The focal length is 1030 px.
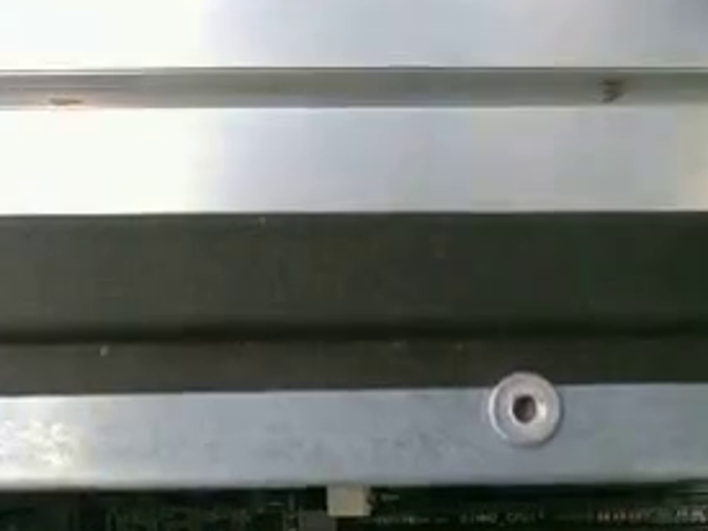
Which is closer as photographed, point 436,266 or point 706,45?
point 436,266

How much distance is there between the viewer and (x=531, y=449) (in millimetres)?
69

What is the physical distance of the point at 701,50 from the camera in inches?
10.35

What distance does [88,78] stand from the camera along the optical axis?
253 mm

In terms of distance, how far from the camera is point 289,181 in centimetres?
25.2

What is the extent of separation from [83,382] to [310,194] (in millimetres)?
185

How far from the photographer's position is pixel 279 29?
10.15 inches

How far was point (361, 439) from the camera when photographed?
69 millimetres

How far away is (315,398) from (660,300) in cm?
2.4

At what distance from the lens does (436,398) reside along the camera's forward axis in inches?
2.73

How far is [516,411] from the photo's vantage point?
0.07 m

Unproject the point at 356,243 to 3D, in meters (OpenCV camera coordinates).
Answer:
(0.000, -0.001, 0.070)

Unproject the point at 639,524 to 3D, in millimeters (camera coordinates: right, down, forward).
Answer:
(61, 55, 213)

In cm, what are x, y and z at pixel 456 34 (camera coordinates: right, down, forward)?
(2.5, -5.6, 26.0)

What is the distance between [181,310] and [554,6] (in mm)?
214

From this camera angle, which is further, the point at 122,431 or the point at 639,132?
the point at 639,132

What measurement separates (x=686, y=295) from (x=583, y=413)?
11 mm

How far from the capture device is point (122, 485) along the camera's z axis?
68 mm

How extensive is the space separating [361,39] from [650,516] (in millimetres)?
132
